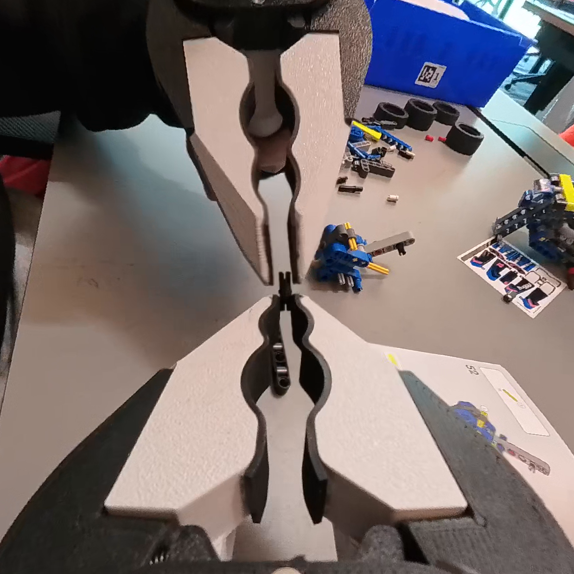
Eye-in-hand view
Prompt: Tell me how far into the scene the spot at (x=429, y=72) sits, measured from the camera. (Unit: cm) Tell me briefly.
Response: Along the camera's viewing axis, the spot at (x=429, y=72) is 61.5 centimetres out.

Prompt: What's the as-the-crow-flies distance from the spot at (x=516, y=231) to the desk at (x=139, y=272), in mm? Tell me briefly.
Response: Measured point to point, the spot at (x=516, y=231) and the desk at (x=139, y=272) are 380 millimetres apart.

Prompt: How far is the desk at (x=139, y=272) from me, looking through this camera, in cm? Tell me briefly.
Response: From where the picture was taken, the desk at (x=139, y=272) is about 23.1 centimetres away.

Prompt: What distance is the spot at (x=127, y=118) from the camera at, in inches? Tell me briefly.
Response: The estimated depth of the spot at (x=127, y=118) from the camera is 11.0 inches.

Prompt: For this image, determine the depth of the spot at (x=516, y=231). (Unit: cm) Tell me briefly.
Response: The spot at (x=516, y=231) has a depth from the camera of 40.6 centimetres.

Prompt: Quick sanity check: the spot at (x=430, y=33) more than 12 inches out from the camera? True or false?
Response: True

